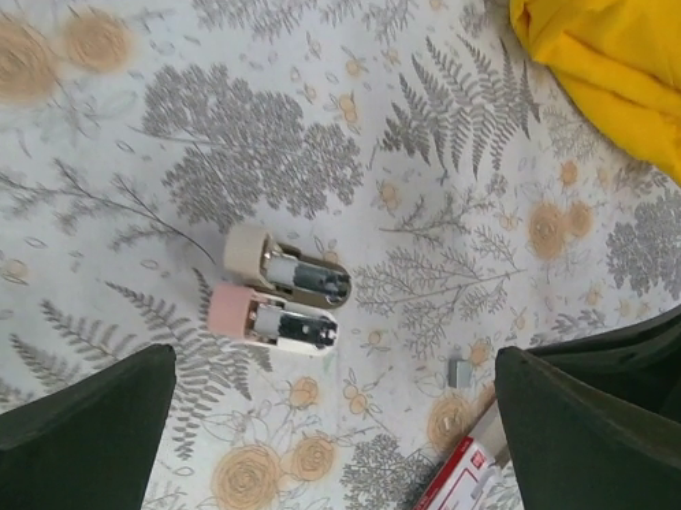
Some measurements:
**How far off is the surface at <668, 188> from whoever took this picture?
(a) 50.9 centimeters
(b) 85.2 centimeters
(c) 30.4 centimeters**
a

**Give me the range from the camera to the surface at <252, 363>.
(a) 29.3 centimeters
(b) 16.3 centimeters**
a

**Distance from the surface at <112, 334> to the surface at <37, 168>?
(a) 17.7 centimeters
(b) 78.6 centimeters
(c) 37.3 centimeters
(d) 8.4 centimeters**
d

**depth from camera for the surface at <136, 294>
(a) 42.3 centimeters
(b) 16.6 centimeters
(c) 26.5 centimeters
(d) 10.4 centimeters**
c

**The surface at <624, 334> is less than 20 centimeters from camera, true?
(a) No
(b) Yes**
a

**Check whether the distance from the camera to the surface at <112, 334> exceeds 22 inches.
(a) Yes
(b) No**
b

